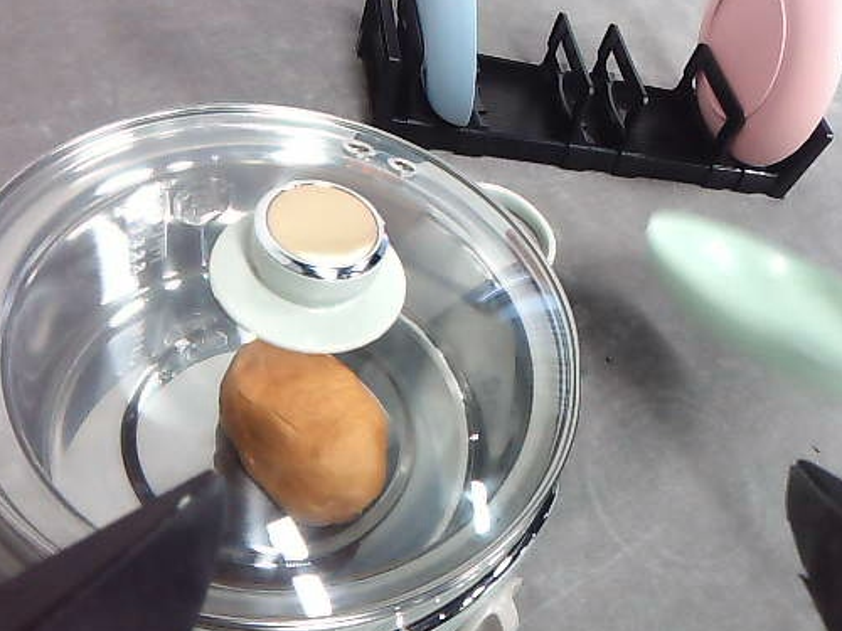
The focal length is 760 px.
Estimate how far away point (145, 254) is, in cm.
35.8
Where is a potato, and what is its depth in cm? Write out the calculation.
Pixel: (307, 428)
Opposite edges: (234, 357), (374, 497)
Span in the image = √((374 - 234)² + (497 - 357)²) = 198 px
Real span ≈ 8.8 cm
Distance from the camera = focal length × real span / span in the image = 760 × 8.8 / 198 = 33.8 cm
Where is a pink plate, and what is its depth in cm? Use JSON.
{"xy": [775, 21], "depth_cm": 62.7}
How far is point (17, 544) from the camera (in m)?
0.237
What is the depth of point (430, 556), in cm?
28.3
